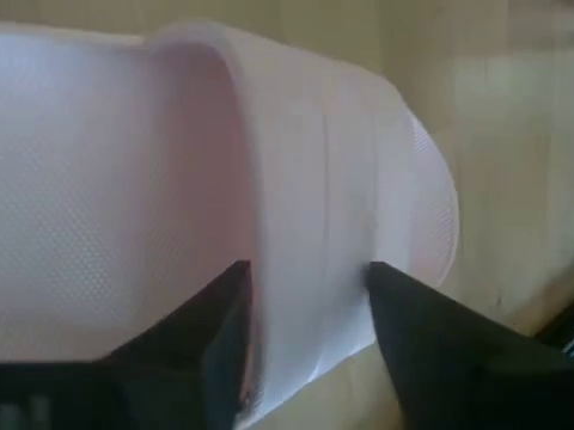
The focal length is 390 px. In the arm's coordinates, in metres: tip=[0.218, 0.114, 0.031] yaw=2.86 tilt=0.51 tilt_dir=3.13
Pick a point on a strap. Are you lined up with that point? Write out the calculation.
Strap: pixel (307, 239)
Spot straight below the gripper: (318, 282)
Error right in the picture ~ -0.010 m
Error up in the picture ~ 0.016 m
Picture right, in the arm's axes = (cos(yaw), sin(yaw)) = (cos(2.86), sin(2.86)) = (-0.961, 0.278)
Picture up, in the arm's axes = (-sin(yaw), cos(yaw)) = (-0.278, -0.961)
Move = error right * picture right + error up * picture up = -0.010 * (-0.961, 0.278) + 0.016 * (-0.278, -0.961) = (0.005, -0.018) m
Target = tip + move = (0.218, 0.114) + (0.005, -0.018) = (0.223, 0.096) m
Length of the move = sqrt(0.005**2 + (-0.018)**2) = 0.019 m
Lined up (within 0.02 m)? 0.019 < 0.02, so yes
